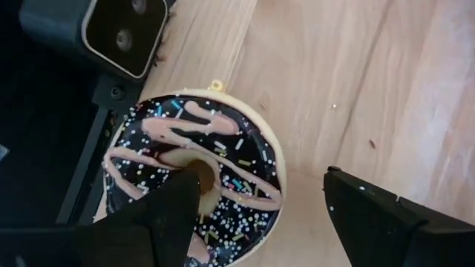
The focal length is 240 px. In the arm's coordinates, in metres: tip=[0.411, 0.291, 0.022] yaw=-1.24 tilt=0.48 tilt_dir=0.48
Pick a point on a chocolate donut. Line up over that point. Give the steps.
Chocolate donut: pixel (194, 172)
Where the gripper would land: (261, 175)
Error right in the picture ≈ -0.028 m
Error up in the picture ≈ 0.002 m
Picture right, in the arm's axes = (cos(yaw), sin(yaw)) = (cos(-1.24), sin(-1.24)) = (0.325, -0.946)
Picture up, in the arm's axes = (-sin(yaw), cos(yaw)) = (0.946, 0.325)
Move = error right · picture right + error up · picture up = -0.028 · (0.325, -0.946) + 0.002 · (0.946, 0.325) = (-0.007, 0.027) m
Goal = tip + move = (0.411, 0.291) + (-0.007, 0.027) = (0.404, 0.318) m
Distance to move = √((-0.007)² + 0.027²) = 0.028 m
Lined up before the move (within 0.02 m)? 0.028 ≥ 0.02, so no
